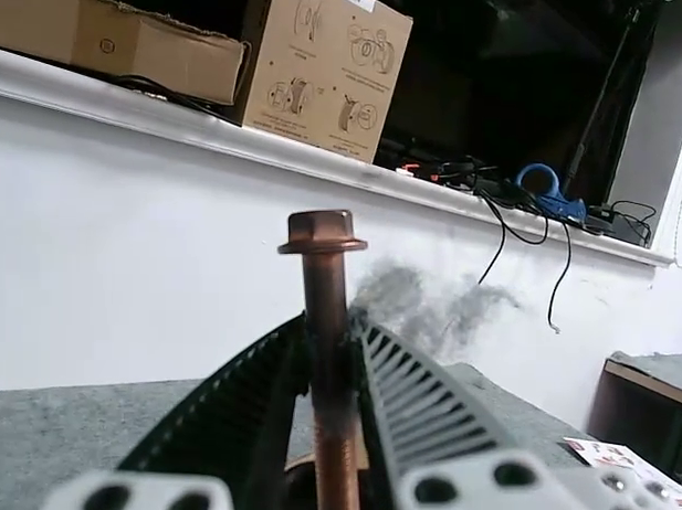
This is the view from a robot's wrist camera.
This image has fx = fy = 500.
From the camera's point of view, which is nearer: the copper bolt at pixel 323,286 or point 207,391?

point 207,391

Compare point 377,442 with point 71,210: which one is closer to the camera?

point 377,442

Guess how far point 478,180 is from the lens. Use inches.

26.8 inches

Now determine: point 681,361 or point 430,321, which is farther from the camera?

point 681,361

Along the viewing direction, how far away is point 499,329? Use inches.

31.7 inches

